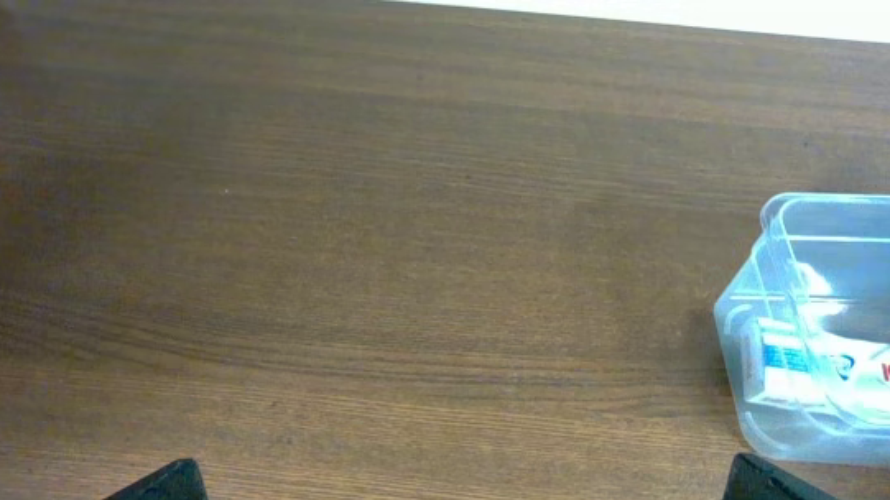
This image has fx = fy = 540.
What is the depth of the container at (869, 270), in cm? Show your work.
True size ≈ 15.6 cm
Edges: (854, 196), (854, 462)
Apparent size = 462 - 196 = 266 px
Distance = focal length · true size / apparent size = 540 · 15.6 / 266 = 31.7 cm
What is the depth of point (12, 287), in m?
0.356
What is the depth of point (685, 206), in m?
0.420
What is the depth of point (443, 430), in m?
0.320
